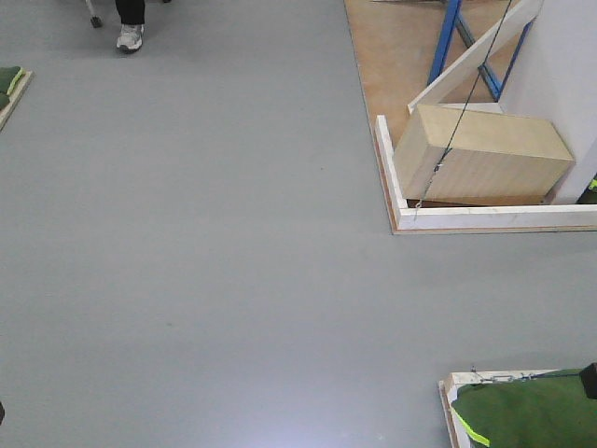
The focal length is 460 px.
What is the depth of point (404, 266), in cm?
152.2
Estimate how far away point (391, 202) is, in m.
1.644
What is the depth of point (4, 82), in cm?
209.0
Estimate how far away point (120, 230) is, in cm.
167.1
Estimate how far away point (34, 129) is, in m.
1.997
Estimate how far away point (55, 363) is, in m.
1.333
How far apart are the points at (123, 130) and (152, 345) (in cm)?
101.6
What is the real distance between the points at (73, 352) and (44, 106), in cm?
132.6
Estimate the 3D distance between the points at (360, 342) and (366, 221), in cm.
46.3
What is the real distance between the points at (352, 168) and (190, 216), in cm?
65.9
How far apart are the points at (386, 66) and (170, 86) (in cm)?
105.2
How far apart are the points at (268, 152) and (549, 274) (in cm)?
112.6
